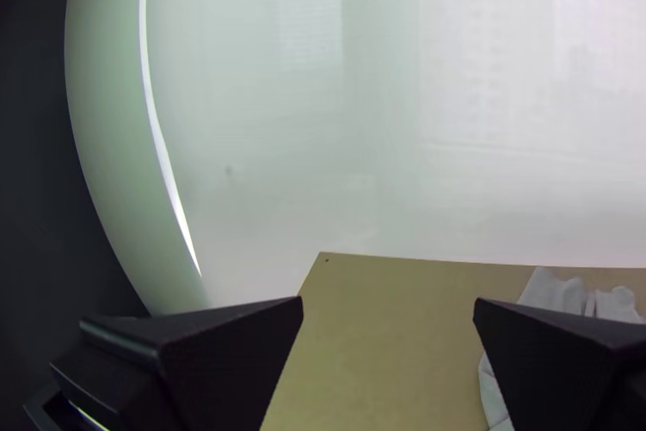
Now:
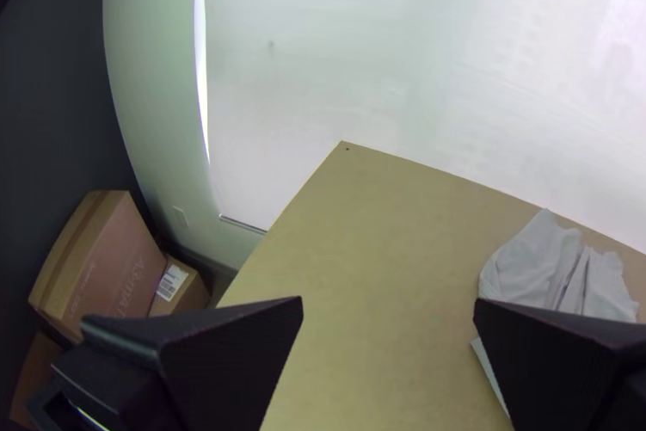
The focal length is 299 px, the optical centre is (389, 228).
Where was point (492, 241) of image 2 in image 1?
hidden
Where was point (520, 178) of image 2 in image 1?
[507, 243]
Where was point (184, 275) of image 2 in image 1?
hidden
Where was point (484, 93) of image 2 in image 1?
[446, 170]
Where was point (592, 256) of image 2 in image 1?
[598, 299]
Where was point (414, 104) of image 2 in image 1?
[380, 201]
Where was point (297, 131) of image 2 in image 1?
[277, 247]
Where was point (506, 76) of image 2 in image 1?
[463, 147]
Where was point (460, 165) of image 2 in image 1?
[443, 248]
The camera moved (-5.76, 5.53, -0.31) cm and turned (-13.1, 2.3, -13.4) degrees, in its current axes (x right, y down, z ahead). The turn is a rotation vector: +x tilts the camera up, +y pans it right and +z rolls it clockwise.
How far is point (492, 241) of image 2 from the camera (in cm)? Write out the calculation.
Match in image 1: hidden, so can't triangulate
Depth ≈ 46.5 cm
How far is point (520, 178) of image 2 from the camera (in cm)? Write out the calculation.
Match in image 1: (507, 243)
Lens distortion: too large to triangulate
Depth ≈ 56.5 cm
